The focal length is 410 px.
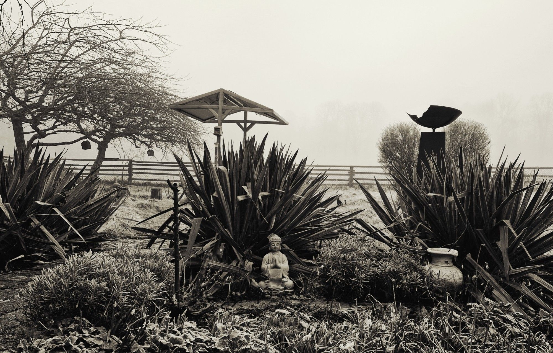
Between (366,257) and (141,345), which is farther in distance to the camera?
(366,257)

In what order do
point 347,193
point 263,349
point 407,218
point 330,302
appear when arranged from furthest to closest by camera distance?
point 347,193 → point 407,218 → point 330,302 → point 263,349

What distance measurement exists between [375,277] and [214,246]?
1344 millimetres

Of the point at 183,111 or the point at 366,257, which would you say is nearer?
the point at 366,257

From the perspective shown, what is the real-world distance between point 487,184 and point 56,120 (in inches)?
526

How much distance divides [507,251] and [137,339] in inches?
116

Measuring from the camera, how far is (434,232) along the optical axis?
12.8 feet

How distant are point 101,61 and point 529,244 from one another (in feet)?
40.8

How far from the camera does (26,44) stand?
11.5 m

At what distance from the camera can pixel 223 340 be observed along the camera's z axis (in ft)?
7.34

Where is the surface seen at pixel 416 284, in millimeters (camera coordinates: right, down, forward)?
(1105, 852, 3229)

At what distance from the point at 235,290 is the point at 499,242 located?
2.19 m

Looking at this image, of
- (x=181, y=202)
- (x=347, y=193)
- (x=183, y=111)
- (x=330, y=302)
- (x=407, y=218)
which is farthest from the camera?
(x=347, y=193)

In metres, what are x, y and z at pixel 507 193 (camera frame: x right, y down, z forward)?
(2.06, 0.15, 3.64)

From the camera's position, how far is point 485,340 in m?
2.27

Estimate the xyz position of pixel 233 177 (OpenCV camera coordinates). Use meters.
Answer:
(-0.39, 0.01, 3.72)

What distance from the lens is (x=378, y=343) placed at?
90.6 inches

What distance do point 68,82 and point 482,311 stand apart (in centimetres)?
1192

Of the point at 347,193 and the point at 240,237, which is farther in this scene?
the point at 347,193

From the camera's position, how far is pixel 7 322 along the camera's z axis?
103 inches

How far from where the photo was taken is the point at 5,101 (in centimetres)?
1202

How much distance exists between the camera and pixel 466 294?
3.43m

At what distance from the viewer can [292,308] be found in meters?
2.87
